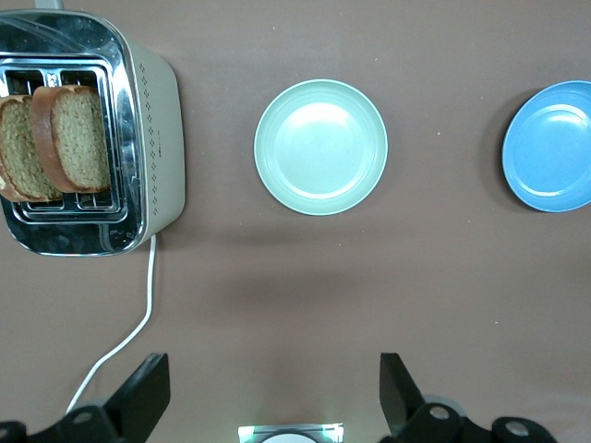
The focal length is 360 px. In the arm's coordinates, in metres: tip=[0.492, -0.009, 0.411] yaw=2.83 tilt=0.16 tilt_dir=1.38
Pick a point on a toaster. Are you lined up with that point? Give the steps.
Toaster: pixel (50, 46)
Spot straight below the gripper: (285, 201)
Gap right in the picture ≈ -0.220 m
Gap up in the picture ≈ 0.189 m
Picture right, in the arm's axes = (cos(yaw), sin(yaw)) = (cos(2.83), sin(2.83)) = (-0.952, 0.307)
Picture up, in the arm's axes = (-sin(yaw), cos(yaw)) = (-0.307, -0.952)
Move = gap right · picture right + gap up · picture up = -0.220 · (-0.952, 0.307) + 0.189 · (-0.307, -0.952) = (0.151, -0.247) m
Target = tip + move = (0.492, -0.009) + (0.151, -0.247) = (0.643, -0.256) m
Distance to move = √(0.151² + (-0.247)²) = 0.289 m
Lined up (within 0.02 m)? 0.289 ≥ 0.02, so no
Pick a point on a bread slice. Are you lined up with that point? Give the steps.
Bread slice: pixel (68, 133)
Spot straight below the gripper: (285, 201)
Gap right in the picture ≈ -0.204 m
Gap up in the picture ≈ 0.108 m
Picture right, in the arm's axes = (cos(yaw), sin(yaw)) = (cos(2.83), sin(2.83)) = (-0.952, 0.307)
Picture up, in the arm's axes = (-sin(yaw), cos(yaw)) = (-0.307, -0.952)
Move = gap right · picture right + gap up · picture up = -0.204 · (-0.952, 0.307) + 0.108 · (-0.307, -0.952) = (0.161, -0.165) m
Target = tip + move = (0.492, -0.009) + (0.161, -0.165) = (0.653, -0.174) m
Distance to move = √(0.161² + (-0.165)²) = 0.231 m
Lined up (within 0.02 m)? 0.231 ≥ 0.02, so no
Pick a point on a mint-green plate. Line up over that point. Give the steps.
Mint-green plate: pixel (320, 138)
Spot straight below the gripper: (285, 201)
Gap right in the picture ≈ 0.056 m
Gap up in the picture ≈ 0.093 m
Picture right, in the arm's axes = (cos(yaw), sin(yaw)) = (cos(2.83), sin(2.83)) = (-0.952, 0.307)
Picture up, in the arm's axes = (-sin(yaw), cos(yaw)) = (-0.307, -0.952)
Move = gap right · picture right + gap up · picture up = 0.056 · (-0.952, 0.307) + 0.093 · (-0.307, -0.952) = (-0.082, -0.071) m
Target = tip + move = (0.492, -0.009) + (-0.082, -0.071) = (0.410, -0.080) m
Distance to move = √((-0.082)² + (-0.071)²) = 0.108 m
Lined up before moving (within 0.02 m)? 0.108 ≥ 0.02, so no
